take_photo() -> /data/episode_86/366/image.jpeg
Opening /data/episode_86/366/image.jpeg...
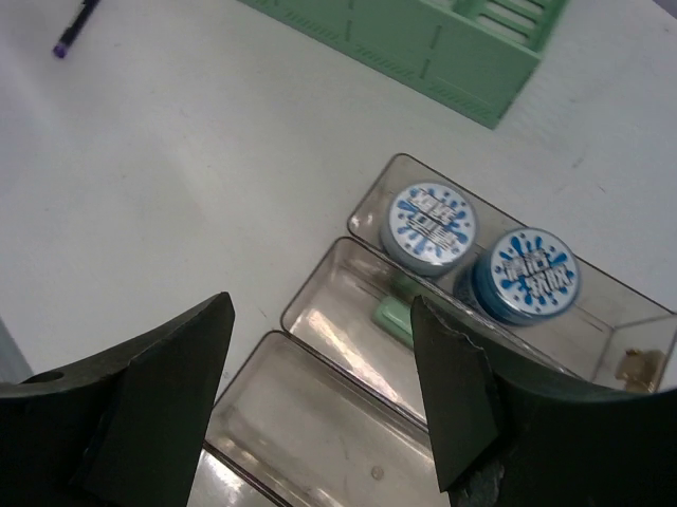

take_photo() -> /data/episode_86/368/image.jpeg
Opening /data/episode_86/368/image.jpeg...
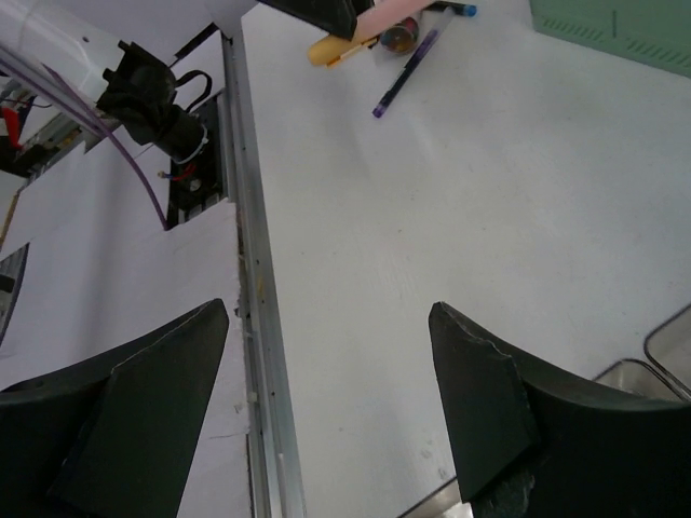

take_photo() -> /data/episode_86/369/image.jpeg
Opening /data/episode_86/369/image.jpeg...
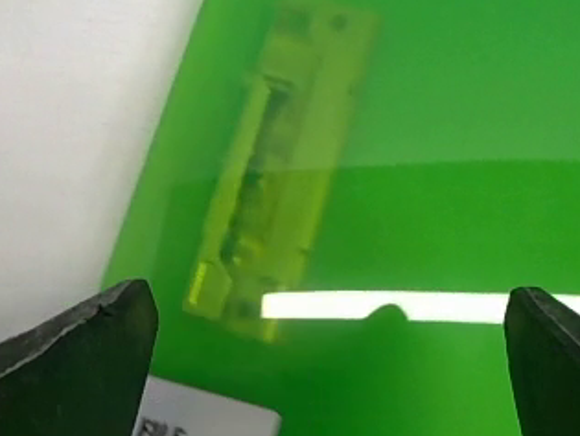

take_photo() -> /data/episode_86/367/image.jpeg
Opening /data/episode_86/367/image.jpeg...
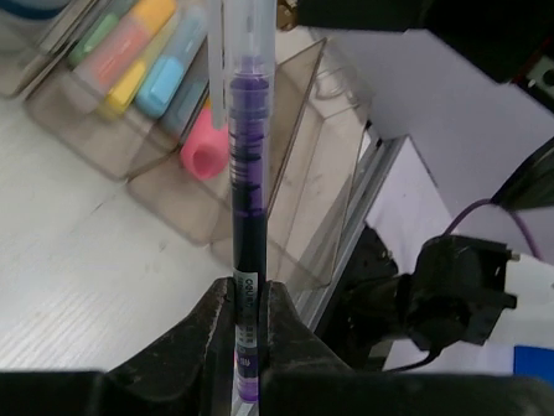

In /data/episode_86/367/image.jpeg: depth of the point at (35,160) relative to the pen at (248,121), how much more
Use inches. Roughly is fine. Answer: The depth offset of the point at (35,160) relative to the pen at (248,121) is 7 in.
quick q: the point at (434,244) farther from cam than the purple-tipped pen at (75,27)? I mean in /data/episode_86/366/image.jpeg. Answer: no
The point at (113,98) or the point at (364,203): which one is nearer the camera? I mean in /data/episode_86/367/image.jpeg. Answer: Checking the point at (113,98) against the point at (364,203), the one with less depth is the point at (113,98).
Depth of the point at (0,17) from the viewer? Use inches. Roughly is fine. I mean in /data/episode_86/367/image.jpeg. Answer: The camera is separated from the point at (0,17) by 10 in.
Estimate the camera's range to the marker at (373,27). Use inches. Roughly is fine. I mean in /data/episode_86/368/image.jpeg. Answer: The camera sees the marker at (373,27) at a depth of 10 in.
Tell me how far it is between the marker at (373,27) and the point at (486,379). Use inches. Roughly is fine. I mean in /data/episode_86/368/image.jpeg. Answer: The distance from the marker at (373,27) to the point at (486,379) is 9 in.
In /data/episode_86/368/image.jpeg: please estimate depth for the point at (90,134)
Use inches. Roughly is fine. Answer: The camera is separated from the point at (90,134) by 33 in.
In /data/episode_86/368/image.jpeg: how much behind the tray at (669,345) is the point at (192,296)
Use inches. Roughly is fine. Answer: The extra depth of the point at (192,296) over the tray at (669,345) is 9 in.
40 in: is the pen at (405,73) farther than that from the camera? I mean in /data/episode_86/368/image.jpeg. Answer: no
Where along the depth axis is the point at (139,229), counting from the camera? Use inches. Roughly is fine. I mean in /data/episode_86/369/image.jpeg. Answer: From where the picture was taken, the point at (139,229) is about 8 in away.
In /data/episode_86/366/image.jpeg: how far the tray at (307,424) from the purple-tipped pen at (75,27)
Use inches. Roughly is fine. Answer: Measured point to point, the tray at (307,424) and the purple-tipped pen at (75,27) are 17 in apart.
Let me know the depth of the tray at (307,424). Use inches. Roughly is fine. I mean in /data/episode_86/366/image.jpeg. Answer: The depth of the tray at (307,424) is 12 in.
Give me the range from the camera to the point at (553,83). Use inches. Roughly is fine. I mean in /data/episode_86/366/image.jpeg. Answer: The estimated depth of the point at (553,83) from the camera is 16 in.
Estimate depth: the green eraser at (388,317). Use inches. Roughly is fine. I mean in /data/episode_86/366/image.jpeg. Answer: The camera is separated from the green eraser at (388,317) by 12 in.
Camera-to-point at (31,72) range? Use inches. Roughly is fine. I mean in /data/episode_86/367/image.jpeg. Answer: The distance between the lens and the point at (31,72) is 11 in.
